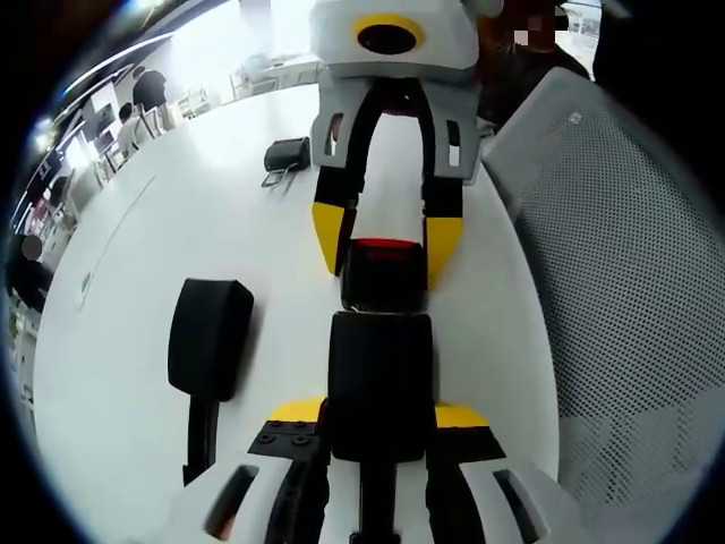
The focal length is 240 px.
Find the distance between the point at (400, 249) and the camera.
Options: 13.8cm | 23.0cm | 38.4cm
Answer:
13.8cm
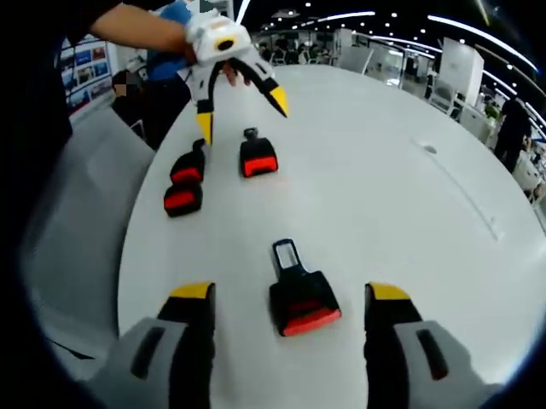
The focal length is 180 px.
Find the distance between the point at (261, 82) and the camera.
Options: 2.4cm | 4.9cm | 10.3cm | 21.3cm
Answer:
21.3cm
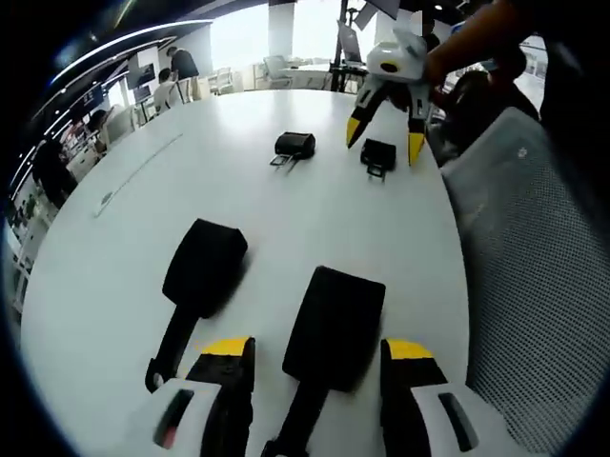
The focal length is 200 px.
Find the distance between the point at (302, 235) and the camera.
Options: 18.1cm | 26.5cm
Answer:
18.1cm
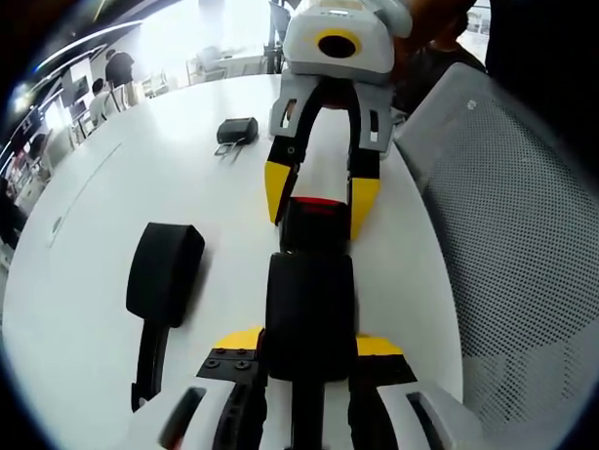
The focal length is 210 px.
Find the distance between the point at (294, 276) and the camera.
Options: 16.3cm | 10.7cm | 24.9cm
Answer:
10.7cm
